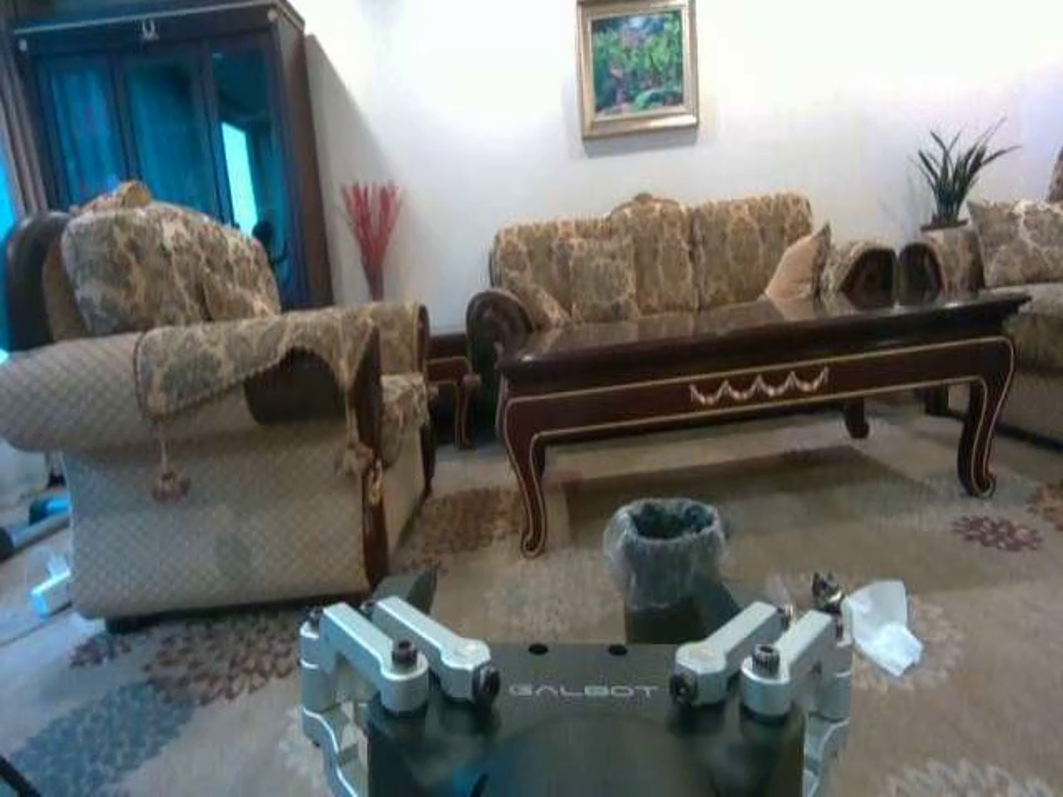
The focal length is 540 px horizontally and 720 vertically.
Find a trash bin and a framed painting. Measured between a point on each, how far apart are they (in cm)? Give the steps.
Trash bin: pixel (666, 543), depth ≈ 109.6 cm
Framed painting: pixel (636, 42), depth ≈ 349.5 cm
Gap across the image ≈ 200.6 cm
Depth gap = 349.5 − 109.6 = 239.9 cm
Distance = √(gap across the image² + depth gap²) = √(200.6² + 239.9²) = 312.7 cm
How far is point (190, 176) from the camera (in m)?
3.257
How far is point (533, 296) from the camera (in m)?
2.935
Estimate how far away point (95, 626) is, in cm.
166.0
